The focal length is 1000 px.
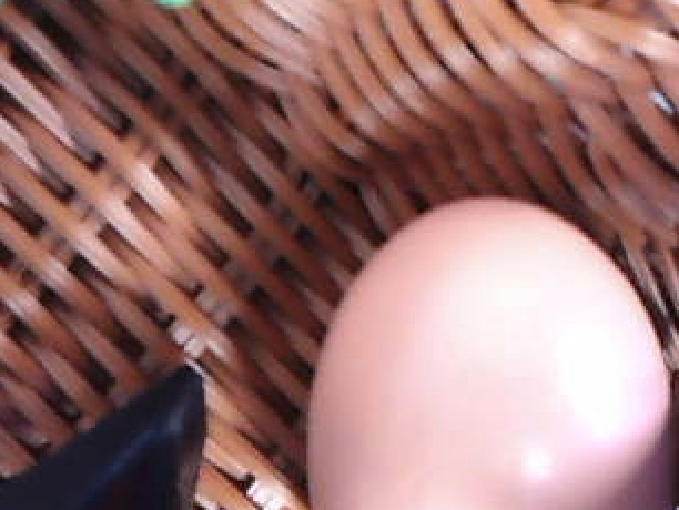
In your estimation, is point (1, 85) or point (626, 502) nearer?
point (626, 502)

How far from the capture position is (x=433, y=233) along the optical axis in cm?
11.7

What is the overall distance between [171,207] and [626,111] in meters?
0.063

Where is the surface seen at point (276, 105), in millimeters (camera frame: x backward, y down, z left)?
(-140, -21, 9)

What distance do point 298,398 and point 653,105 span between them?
0.224 ft

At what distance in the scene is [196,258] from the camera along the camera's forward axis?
0.467ft

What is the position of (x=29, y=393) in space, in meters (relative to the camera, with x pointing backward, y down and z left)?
(-0.141, 0.018, 0.040)

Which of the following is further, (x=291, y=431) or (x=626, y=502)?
(x=291, y=431)

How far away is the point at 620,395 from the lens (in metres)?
0.112

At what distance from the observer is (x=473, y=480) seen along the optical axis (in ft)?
0.362

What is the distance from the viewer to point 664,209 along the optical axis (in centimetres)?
11.5

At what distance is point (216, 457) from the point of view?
0.146m

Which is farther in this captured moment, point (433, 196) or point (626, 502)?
point (433, 196)

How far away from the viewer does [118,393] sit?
0.470 ft

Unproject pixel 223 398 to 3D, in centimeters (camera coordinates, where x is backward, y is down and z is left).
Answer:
(-14.6, 2.0, 1.6)

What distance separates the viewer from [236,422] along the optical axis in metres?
0.147

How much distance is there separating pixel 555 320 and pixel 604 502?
2.0 cm

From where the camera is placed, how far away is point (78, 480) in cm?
10.0

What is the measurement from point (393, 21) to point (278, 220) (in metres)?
0.040

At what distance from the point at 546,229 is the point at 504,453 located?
0.083 feet

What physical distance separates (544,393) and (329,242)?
46 mm
